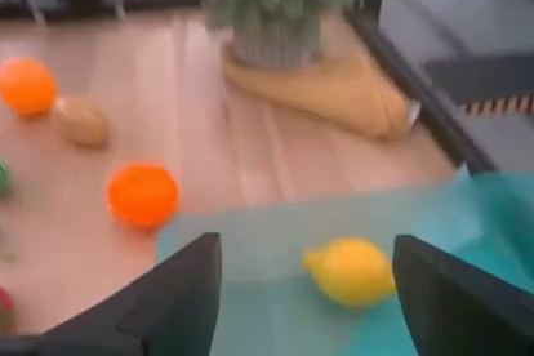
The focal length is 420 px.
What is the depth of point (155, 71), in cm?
48.6
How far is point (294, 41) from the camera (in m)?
0.415
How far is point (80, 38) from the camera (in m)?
0.543
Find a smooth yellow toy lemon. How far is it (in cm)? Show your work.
Pixel: (348, 266)
Opposite edges: (336, 240), (365, 306)
Size in pixels = sqrt((365 - 336)^2 + (306 - 240)^2) = 72 px
Actual size: about 4.4 cm
Depth = focal length * actual size / size in pixels = 420 * 4.4 / 72 = 25.7 cm
